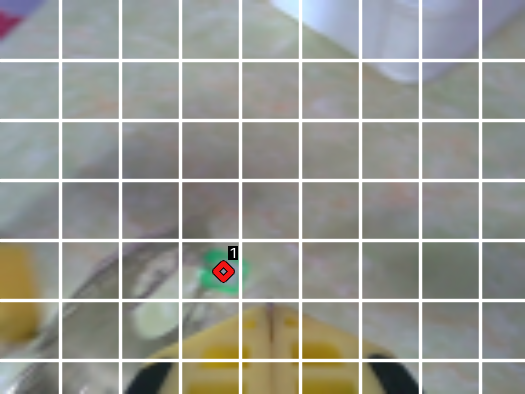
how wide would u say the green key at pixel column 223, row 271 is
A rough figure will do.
~4 cm.

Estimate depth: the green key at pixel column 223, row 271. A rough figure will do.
~28 cm.

